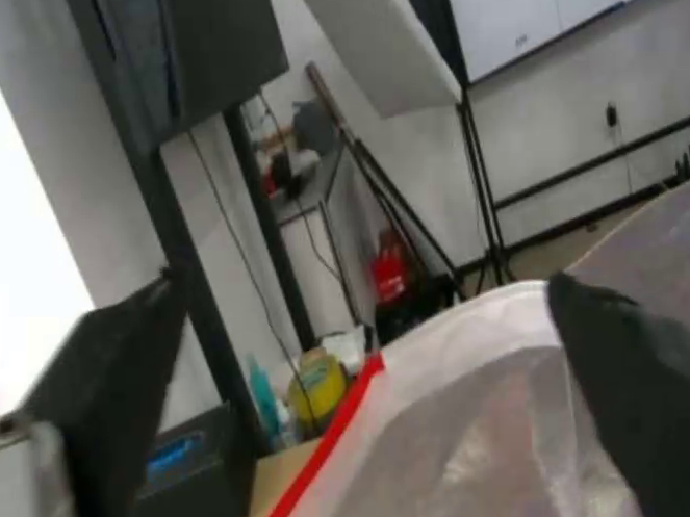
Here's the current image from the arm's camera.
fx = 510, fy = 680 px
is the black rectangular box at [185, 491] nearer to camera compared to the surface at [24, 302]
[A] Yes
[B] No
[A]
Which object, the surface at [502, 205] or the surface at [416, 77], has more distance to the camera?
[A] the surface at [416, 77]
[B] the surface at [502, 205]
[B]
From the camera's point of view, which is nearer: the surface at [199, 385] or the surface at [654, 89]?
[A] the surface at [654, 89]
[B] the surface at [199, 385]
[B]
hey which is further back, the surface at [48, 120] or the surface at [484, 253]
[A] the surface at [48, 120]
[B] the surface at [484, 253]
[B]
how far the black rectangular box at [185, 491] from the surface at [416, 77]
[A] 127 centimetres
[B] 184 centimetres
[A]
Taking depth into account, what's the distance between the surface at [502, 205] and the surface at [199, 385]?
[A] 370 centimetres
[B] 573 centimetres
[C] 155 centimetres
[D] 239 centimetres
[D]
